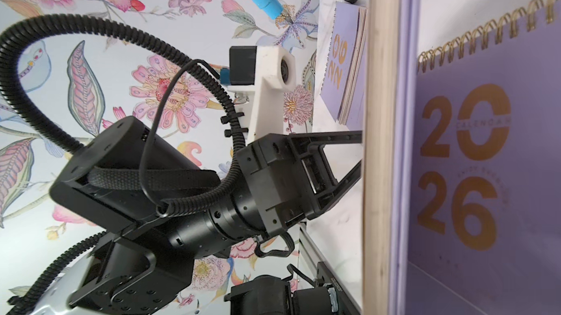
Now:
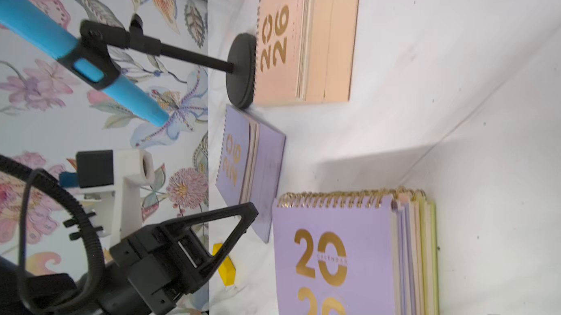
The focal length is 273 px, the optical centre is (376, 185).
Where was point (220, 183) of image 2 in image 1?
[325, 91]
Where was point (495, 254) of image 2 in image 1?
out of view
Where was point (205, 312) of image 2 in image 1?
[304, 224]
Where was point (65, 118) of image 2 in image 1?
[205, 25]
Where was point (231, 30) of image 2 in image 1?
out of view
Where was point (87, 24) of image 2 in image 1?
out of view
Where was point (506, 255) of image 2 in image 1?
out of view
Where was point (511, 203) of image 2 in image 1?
out of view
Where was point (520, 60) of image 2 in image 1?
out of view
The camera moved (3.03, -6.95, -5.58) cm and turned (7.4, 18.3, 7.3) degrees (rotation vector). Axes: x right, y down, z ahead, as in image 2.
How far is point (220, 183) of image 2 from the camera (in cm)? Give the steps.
Match in image 1: (325, 91)
Lens distortion: small, but non-square pixels can throw off triangulation
Depth: about 51.0 cm
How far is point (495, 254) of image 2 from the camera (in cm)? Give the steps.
Match in image 1: out of view, so can't triangulate
Depth: about 17.2 cm
